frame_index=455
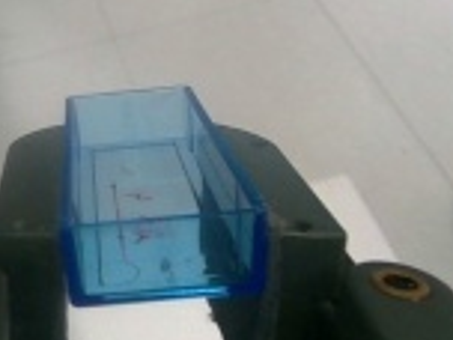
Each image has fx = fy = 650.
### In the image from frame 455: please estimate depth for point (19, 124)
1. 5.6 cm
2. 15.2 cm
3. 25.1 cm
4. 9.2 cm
3

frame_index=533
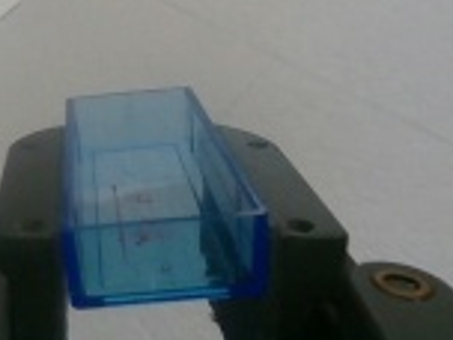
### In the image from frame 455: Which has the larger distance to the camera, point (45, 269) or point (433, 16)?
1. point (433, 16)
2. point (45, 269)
1

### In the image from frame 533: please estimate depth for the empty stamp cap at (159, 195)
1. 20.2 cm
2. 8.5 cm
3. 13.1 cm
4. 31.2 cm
2

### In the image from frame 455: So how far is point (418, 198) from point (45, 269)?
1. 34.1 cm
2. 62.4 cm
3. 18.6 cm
3

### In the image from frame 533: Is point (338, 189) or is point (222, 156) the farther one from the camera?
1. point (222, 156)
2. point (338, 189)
2

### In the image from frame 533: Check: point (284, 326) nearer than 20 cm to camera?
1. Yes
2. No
1

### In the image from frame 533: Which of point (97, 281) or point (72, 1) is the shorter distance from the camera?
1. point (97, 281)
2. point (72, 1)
1

